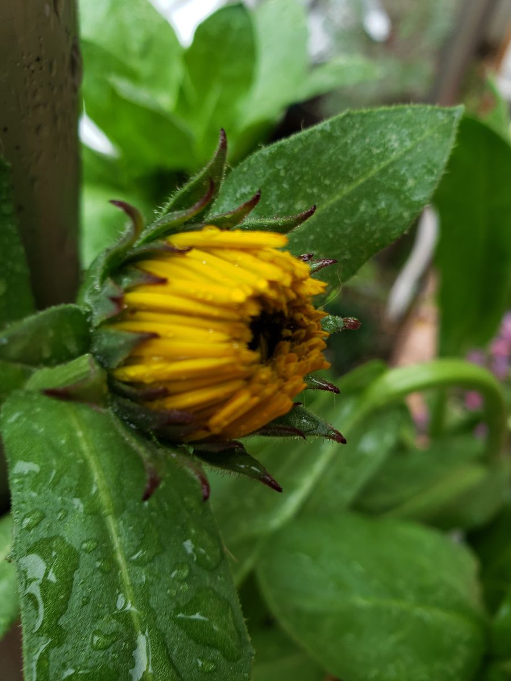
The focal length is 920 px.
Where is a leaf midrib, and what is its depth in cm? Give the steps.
Location: (109, 520)
Opposite edges: (70, 407), (147, 642)
Span in pixels = √((147 − 70)² + (642 − 407)²) = 247 px
True span ≈ 2.5 cm
Depth = focal length × true span / span in pixels = 920 × 2.5 / 247 = 9.3 cm
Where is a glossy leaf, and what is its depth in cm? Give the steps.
Location: (350, 180)
Opposite edges: (218, 210), (452, 143)
Span in pixels = √((452 − 218)² + (210 − 143)²) = 243 px
True span ≈ 2.9 cm
Depth = focal length × true span / span in pixels = 920 × 2.9 / 243 = 11.0 cm
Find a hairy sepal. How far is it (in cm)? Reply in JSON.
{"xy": [303, 425], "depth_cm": 9.4}
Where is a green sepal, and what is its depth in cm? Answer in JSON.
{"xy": [105, 268], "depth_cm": 9.5}
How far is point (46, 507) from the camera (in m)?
0.091
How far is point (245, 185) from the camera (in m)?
0.106
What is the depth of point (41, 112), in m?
0.098
